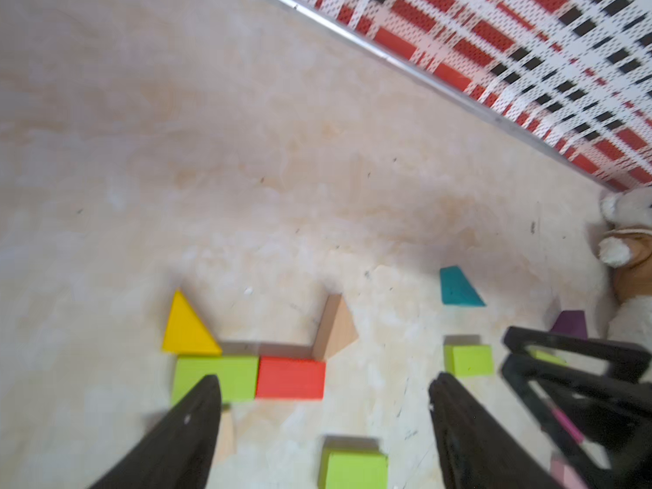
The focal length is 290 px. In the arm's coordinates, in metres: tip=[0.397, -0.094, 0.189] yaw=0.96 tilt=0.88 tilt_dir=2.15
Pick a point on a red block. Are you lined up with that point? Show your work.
Red block: pixel (290, 379)
Spot straight below the gripper: (243, 356)
Offset right in the image ≈ 0.040 m
Offset up in the image ≈ -0.017 m
Image right, in the arm's axes = (cos(yaw), sin(yaw)) = (cos(0.96), sin(0.96)) = (0.574, 0.819)
Image up, in the arm's axes = (-sin(yaw), cos(yaw)) = (-0.819, 0.574)
Move = offset right · image right + offset up · image up = 0.040 · (0.574, 0.819) + (-0.017) · (-0.819, 0.574) = (0.037, 0.023) m
New position = tip + move = (0.397, -0.094) + (0.037, 0.023) = (0.434, -0.071) m
Length of the move = √(0.037² + 0.023²) = 0.044 m
Lined up (within 0.02 m)? 0.044 ≥ 0.02, so no
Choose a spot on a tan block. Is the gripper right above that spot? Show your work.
Tan block: pixel (337, 335)
Spot straight below the gripper: (243, 356)
Offset right in the image ≈ 0.076 m
Offset up in the image ≈ 0.015 m
Image right, in the arm's axes = (cos(yaw), sin(yaw)) = (cos(0.96), sin(0.96)) = (0.574, 0.819)
Image up, in the arm's axes = (-sin(yaw), cos(yaw)) = (-0.819, 0.574)
Move = offset right · image right + offset up · image up = 0.076 · (0.574, 0.819) + 0.015 · (-0.819, 0.574) = (0.031, 0.071) m
New position = tip + move = (0.397, -0.094) + (0.031, 0.071) = (0.428, -0.023) m
Length of the move = √(0.031² + 0.071²) = 0.077 m
Lined up (within 0.02 m)? 0.077 ≥ 0.02, so no
